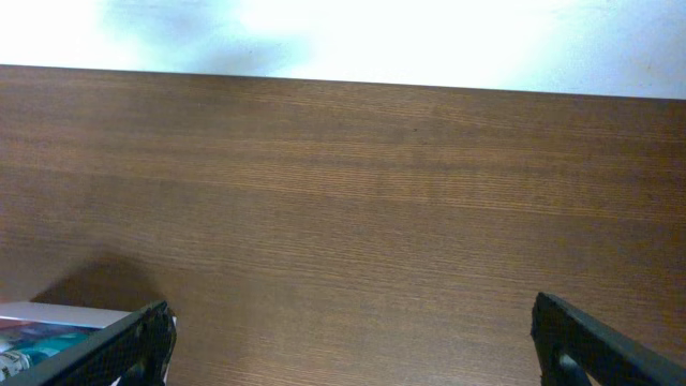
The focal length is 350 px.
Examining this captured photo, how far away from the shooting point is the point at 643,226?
0.37m

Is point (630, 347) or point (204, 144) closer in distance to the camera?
point (630, 347)

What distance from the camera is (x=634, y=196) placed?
0.38m

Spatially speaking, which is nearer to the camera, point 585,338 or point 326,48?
point 585,338

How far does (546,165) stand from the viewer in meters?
0.40

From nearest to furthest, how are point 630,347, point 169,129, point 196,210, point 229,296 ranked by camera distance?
1. point 630,347
2. point 229,296
3. point 196,210
4. point 169,129

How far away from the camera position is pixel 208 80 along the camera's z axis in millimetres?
464

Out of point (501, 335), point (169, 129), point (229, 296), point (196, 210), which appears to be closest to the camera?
point (501, 335)

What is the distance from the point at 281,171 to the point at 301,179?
28 millimetres

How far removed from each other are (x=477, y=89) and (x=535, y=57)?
0.08 metres

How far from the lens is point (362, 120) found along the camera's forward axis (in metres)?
0.43

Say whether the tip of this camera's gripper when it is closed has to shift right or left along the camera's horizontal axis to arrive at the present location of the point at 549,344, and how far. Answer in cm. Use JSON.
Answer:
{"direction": "right", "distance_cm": 5.2}

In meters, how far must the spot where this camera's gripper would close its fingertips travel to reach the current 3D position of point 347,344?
0.30

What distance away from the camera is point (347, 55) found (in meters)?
0.40

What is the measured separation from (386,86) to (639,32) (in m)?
0.25

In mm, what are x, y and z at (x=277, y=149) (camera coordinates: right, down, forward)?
(-78, -52, 431)

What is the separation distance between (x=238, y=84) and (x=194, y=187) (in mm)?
147

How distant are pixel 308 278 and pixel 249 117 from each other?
0.707ft

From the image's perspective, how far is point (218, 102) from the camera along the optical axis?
45.5cm

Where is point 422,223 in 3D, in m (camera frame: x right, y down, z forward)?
(0.094, 0.036, 0.394)

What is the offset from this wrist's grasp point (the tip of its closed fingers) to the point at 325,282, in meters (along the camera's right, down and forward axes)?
(-0.016, 0.066, 0.293)

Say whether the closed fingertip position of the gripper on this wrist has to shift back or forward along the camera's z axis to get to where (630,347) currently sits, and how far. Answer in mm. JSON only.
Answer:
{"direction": "back", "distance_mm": 29}

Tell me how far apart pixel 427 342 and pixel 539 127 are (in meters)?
0.28

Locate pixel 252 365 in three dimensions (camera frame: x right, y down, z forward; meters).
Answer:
(-0.094, 0.187, 0.373)

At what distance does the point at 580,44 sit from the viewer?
1.095ft

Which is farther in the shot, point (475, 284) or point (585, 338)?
point (475, 284)

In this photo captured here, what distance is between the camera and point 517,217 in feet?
1.27
